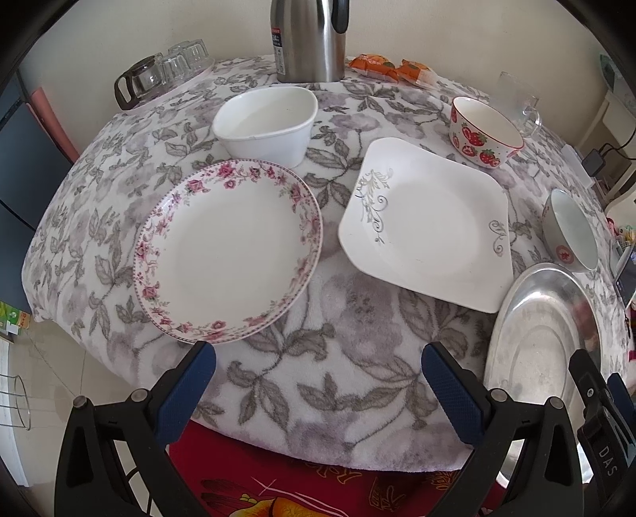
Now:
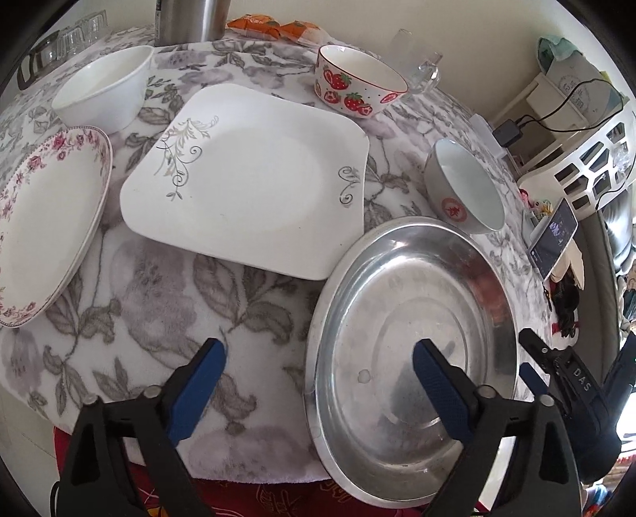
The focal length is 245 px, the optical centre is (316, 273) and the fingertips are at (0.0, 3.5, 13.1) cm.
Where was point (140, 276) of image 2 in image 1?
[352, 306]
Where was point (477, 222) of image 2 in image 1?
[580, 264]
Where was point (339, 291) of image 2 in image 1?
[503, 321]
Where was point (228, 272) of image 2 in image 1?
[425, 305]
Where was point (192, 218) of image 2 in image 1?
[397, 261]
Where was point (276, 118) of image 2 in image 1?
[437, 174]
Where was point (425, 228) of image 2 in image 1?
[548, 271]
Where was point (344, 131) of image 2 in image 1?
[489, 188]
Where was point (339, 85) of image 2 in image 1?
[476, 142]
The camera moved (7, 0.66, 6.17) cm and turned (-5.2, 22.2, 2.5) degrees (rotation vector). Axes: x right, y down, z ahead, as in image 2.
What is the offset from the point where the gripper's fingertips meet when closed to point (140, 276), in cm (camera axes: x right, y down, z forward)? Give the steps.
Same point in image 1: (352, 306)
Lens distortion: too large to triangulate
Estimated depth ≈ 12.9 cm
Right of the camera ≈ -11.5 cm
Down from the camera ≈ 0.2 cm
Offset = (right, down, depth) - fingertips = (-11.5, 0.2, 12.9) - (0.0, 3.5, 13.1) = (-11.5, -3.3, -0.2) cm
Is that point where the fingertips would close? no
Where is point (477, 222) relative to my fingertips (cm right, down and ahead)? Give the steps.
Same point in image 1: (580, 264)
Lens distortion: too large to triangulate
Estimated depth ≈ 18.2 cm
Right of the camera ≈ 14.4 cm
Down from the camera ≈ -4.6 cm
Offset = (right, down, depth) - fingertips = (14.4, -4.6, 18.2) - (0.0, 3.5, 13.1) = (14.4, -8.1, 5.1) cm
Is that point where the fingertips would close? no
